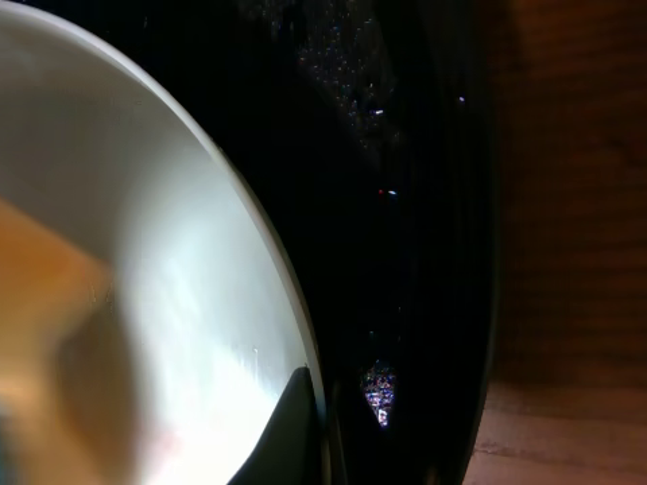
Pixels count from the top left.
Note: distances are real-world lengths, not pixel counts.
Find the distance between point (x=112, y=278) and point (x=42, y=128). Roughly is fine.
2 inches
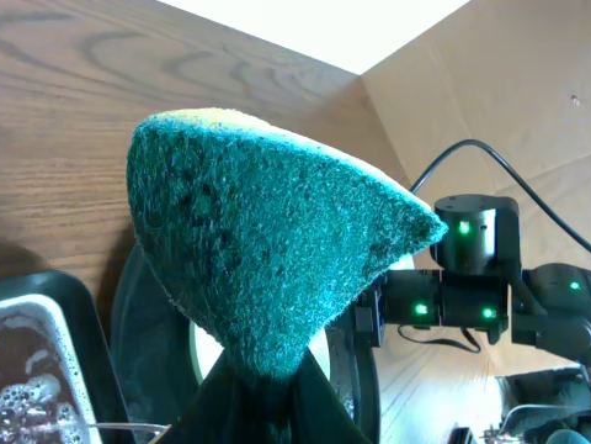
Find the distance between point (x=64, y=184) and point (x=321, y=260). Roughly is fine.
12 inches
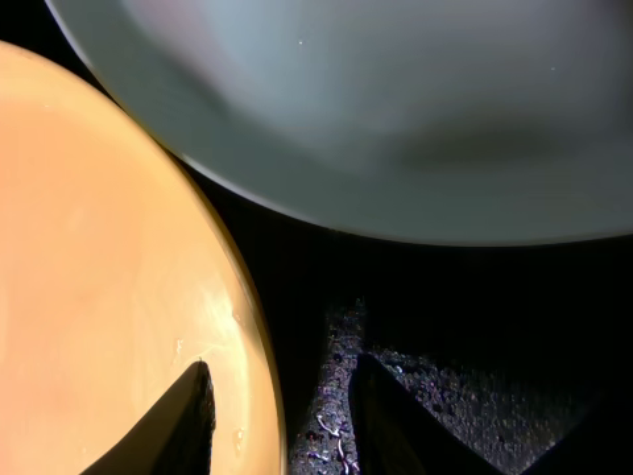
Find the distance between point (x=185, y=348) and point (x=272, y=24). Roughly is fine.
3 inches
